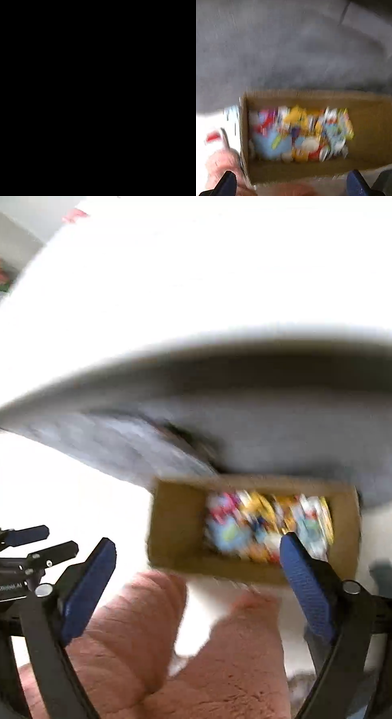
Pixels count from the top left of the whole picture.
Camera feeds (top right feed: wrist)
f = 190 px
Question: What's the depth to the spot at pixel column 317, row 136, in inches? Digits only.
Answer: 25.1

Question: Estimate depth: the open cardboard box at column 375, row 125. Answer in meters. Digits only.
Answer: 0.524

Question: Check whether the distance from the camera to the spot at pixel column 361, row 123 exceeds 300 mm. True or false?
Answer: True

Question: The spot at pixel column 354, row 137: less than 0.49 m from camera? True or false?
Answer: False

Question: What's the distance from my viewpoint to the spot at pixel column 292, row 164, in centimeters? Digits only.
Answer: 58.2

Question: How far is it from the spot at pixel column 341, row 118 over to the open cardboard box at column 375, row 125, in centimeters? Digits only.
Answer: 16.3

